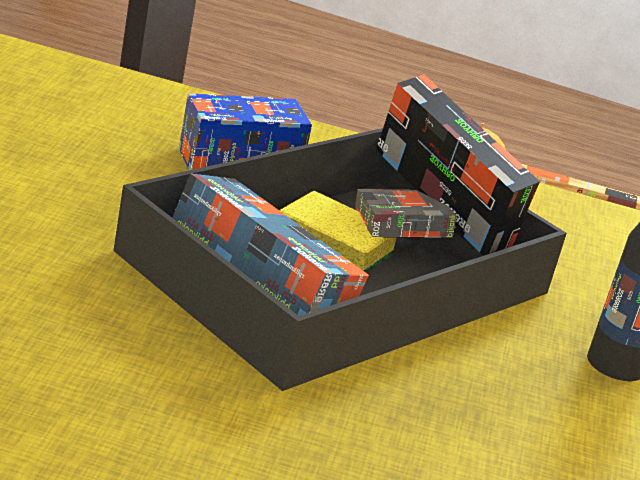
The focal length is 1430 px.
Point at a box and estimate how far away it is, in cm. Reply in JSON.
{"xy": [404, 214], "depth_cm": 148.0}
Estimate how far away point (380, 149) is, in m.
1.58
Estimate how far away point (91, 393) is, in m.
1.22
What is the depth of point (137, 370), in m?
1.26
